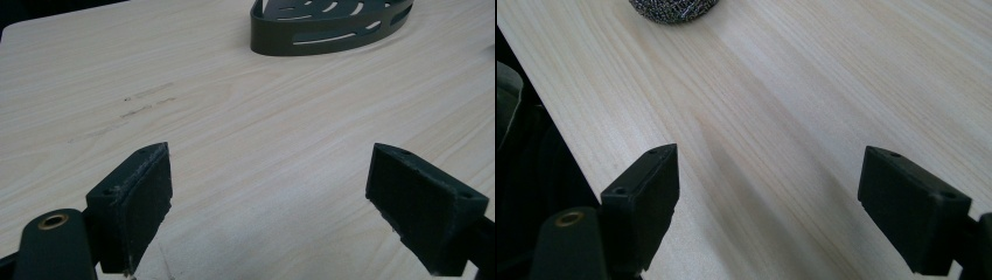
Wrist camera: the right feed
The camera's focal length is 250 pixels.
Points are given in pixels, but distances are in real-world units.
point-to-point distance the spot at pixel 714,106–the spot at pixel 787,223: 7.1 cm
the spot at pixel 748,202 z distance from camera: 12.4 cm
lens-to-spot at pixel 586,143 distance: 14.2 cm
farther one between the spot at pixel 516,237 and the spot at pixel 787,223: the spot at pixel 516,237
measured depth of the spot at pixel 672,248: 12.3 cm
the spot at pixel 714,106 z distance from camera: 13.9 cm
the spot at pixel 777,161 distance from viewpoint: 12.8 cm
